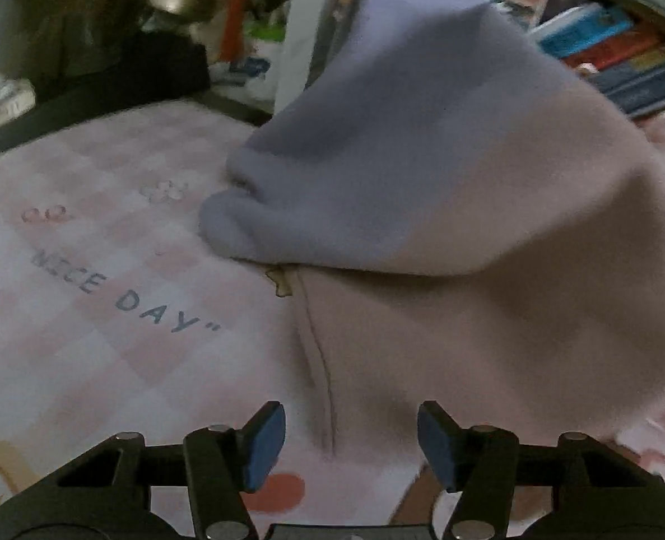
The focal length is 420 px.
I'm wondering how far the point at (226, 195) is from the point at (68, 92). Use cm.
28.8 cm
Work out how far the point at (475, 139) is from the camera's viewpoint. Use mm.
183 mm
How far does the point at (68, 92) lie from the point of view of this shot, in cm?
37.0 cm
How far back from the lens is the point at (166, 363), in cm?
18.6 cm
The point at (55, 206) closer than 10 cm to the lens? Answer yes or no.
no
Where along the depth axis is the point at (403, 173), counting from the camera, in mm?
207 mm
